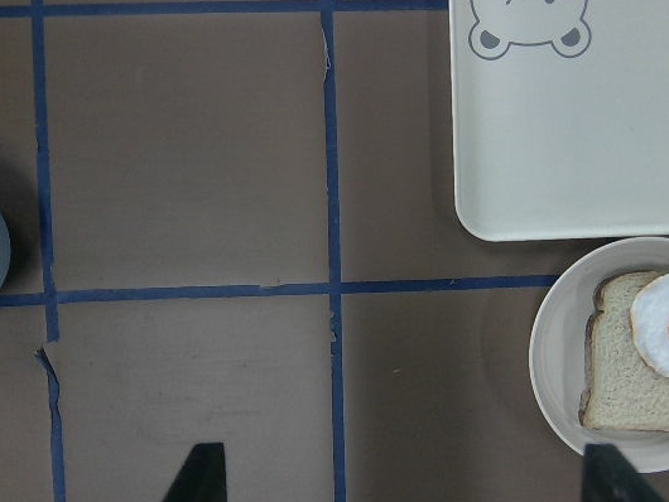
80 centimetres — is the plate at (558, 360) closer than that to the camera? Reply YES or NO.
YES.
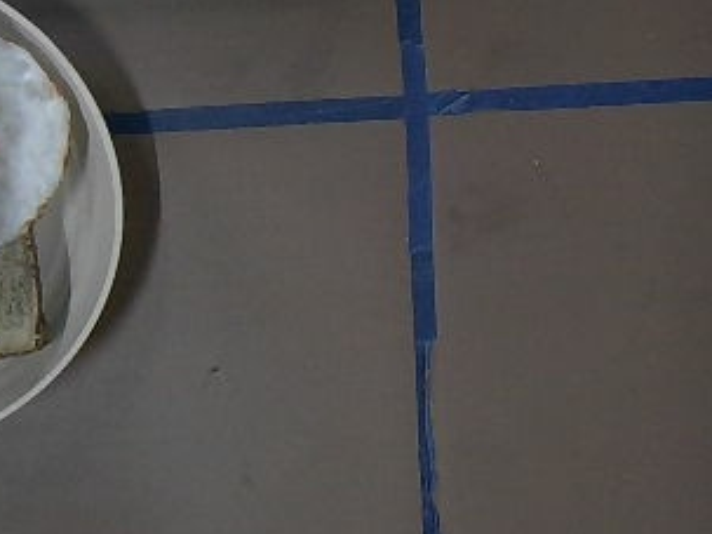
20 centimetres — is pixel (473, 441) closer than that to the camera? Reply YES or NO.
NO.
